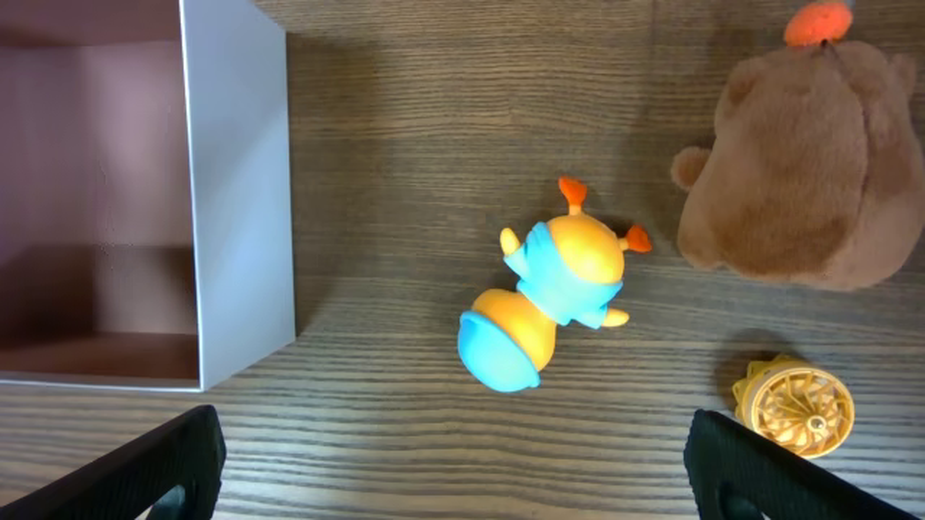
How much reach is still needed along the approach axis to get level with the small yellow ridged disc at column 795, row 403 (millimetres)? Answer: 118 millimetres.
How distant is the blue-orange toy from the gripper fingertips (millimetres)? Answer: My estimate: 146 millimetres.
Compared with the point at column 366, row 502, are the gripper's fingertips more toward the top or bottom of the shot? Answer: The gripper's fingertips are closer to the top edge than the point at column 366, row 502.
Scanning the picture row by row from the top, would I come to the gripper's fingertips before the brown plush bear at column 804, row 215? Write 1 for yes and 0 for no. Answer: 0.
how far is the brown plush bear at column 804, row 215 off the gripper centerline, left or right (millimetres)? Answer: About 136 millimetres to the right.
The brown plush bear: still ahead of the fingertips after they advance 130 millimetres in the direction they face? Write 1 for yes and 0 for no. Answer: 0
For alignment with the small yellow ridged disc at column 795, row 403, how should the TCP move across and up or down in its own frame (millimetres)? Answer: It's 175 millimetres to the right and 98 millimetres down.
